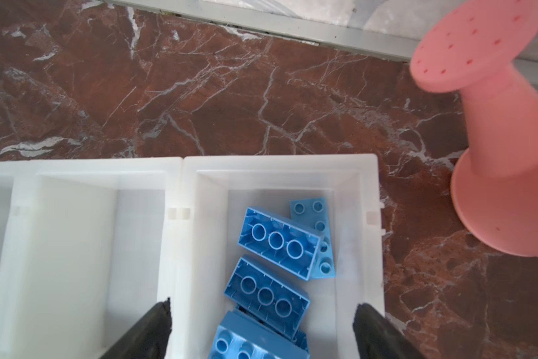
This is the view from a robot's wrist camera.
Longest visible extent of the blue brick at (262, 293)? 6.3 cm
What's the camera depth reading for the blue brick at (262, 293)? 17.9 cm
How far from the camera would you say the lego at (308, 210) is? 19.3 cm
